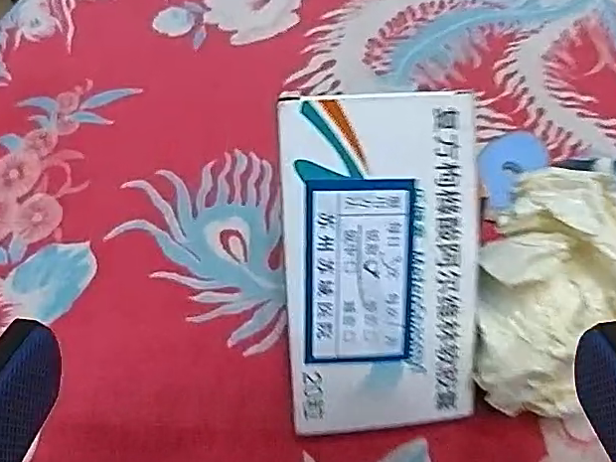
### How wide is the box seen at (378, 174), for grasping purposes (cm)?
4.9 centimeters.

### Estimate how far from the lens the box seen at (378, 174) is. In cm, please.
15.1 centimeters.

